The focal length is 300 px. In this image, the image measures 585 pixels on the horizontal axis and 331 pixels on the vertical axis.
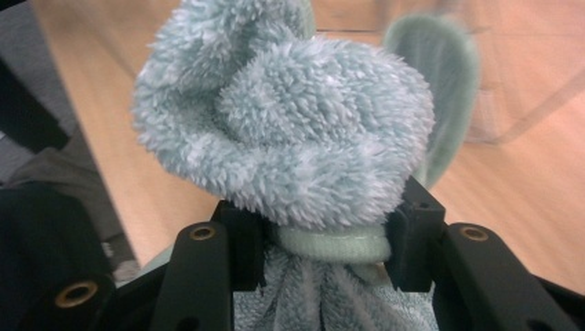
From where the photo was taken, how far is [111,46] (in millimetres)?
276

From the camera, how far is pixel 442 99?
0.326ft

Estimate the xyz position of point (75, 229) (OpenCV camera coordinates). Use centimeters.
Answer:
(-20.7, 6.2, 28.3)

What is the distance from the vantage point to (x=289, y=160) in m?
0.075

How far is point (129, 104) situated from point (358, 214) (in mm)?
241

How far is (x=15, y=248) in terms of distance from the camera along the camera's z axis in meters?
0.245

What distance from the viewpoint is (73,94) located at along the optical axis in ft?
0.846

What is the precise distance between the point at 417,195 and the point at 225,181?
0.051m

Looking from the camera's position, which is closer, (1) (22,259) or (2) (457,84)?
(2) (457,84)

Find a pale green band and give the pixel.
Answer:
(331, 244)

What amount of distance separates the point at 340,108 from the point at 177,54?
0.043m

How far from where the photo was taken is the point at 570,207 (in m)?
0.194

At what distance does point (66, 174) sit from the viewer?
32.4 centimetres

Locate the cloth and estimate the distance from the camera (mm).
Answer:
(290, 124), 77 mm

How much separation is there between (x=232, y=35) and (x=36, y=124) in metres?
0.473

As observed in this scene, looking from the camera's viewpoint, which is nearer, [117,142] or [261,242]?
[261,242]

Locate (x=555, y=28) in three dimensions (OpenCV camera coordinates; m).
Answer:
(0.219, -0.114, 0.249)

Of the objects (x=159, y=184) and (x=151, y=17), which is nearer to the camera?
(x=159, y=184)

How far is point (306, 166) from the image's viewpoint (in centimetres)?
7.4
